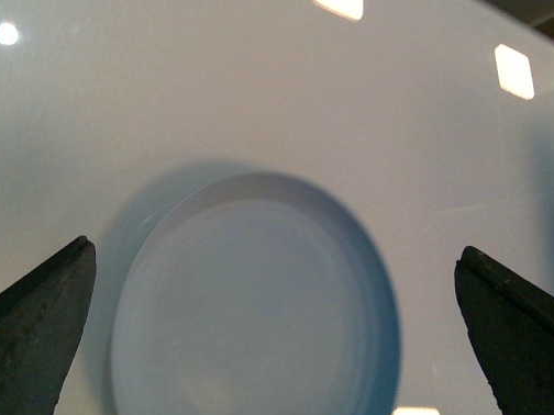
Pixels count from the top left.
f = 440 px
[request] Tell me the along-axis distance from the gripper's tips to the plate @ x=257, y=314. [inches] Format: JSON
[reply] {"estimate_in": 4.5}
